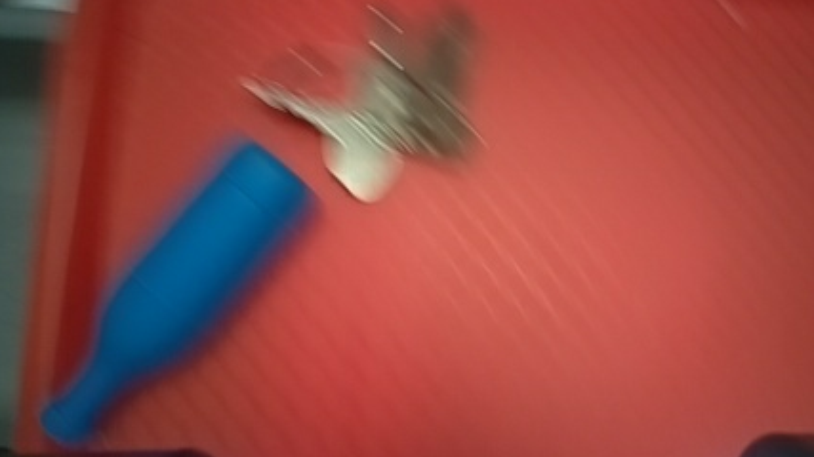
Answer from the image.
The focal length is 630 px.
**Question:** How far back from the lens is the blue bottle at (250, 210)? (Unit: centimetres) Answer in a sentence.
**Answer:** The blue bottle at (250, 210) has a depth from the camera of 21.5 centimetres.

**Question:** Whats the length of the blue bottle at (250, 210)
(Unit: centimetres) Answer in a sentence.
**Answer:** Judging from the image, the blue bottle at (250, 210) is about 12.5 centimetres long.

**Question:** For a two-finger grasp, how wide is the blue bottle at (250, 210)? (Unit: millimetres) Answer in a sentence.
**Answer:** A grasp on the blue bottle at (250, 210) requires a jaw opening of about 33 millimetres.

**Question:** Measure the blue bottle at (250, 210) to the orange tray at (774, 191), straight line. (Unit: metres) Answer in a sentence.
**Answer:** A straight line from the blue bottle at (250, 210) to the orange tray at (774, 191) would be 0.211 metres long.

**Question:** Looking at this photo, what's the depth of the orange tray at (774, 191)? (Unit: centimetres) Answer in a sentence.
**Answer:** The orange tray at (774, 191) appears at a camera distance of 26.3 centimetres.

